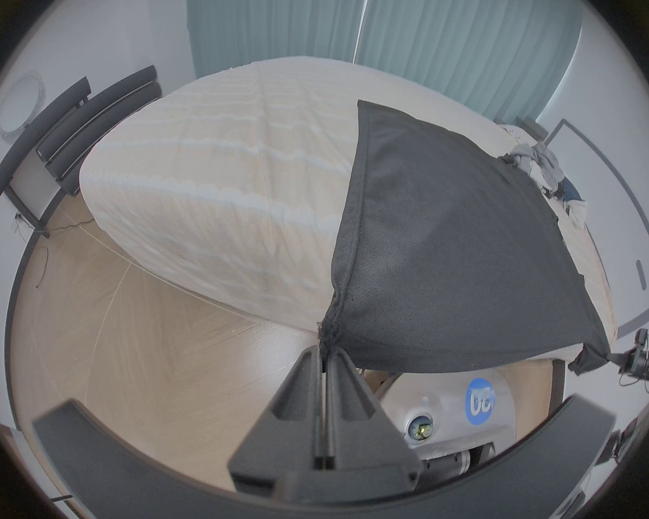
Please report the distance between the lens and point (x=313, y=145). Give it in centimetres. A rough figure will do.
20 centimetres
How do point (x=301, y=170) and point (x=159, y=261) compare, which is closer to the camera?
Point (x=301, y=170)
What's the distance from my viewpoint to point (x=236, y=238), in centimetres? A rough figure will do.
17 centimetres
